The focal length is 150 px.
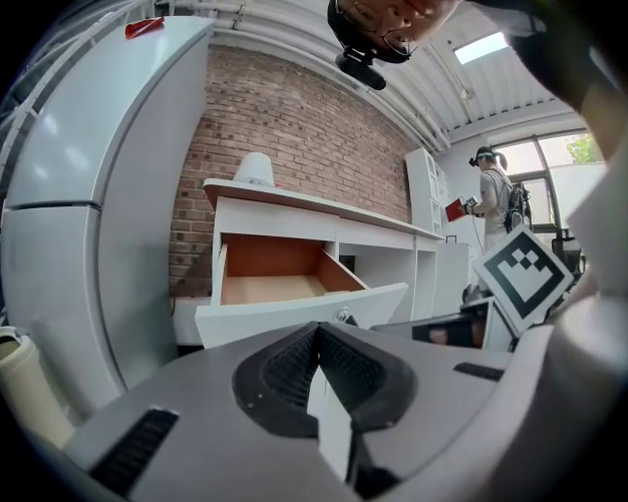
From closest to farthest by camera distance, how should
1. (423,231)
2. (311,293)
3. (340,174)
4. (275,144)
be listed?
(311,293) < (423,231) < (275,144) < (340,174)

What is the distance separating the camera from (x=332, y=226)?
1.401ft

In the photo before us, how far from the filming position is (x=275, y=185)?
0.881 meters

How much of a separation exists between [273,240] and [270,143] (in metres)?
0.835

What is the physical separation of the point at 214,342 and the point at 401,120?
9.083 ft

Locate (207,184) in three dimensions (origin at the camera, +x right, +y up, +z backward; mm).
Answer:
(-194, 121, -227)

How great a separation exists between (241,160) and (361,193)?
96.5 centimetres

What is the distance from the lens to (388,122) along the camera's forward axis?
1538mm

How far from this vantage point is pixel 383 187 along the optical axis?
4.555 feet

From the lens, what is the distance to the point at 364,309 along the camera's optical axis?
0.192 metres

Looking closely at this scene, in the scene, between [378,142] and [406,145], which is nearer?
[378,142]

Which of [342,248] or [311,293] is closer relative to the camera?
[311,293]

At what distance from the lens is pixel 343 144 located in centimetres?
114.1

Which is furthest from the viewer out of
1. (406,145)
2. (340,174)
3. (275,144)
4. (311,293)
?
(406,145)

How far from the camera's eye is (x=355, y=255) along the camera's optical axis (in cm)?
101.8

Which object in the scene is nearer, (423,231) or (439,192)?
(423,231)

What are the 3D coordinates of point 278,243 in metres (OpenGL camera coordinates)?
(-0.097, 0.019, -0.406)

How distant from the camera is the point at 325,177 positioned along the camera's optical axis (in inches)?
41.46

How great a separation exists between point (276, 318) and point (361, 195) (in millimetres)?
1307

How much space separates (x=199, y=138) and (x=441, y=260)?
6.843ft

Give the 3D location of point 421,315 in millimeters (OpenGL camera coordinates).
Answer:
(743, -444, -875)

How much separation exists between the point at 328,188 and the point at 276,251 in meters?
0.827

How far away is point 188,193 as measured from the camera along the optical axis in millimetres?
641
